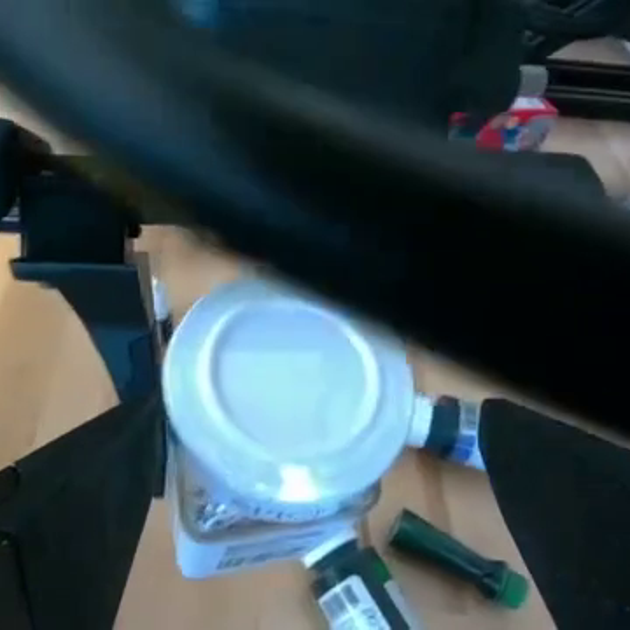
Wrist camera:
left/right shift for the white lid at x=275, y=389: 0.9 centimeters to the left
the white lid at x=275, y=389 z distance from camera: 9.6 centimeters
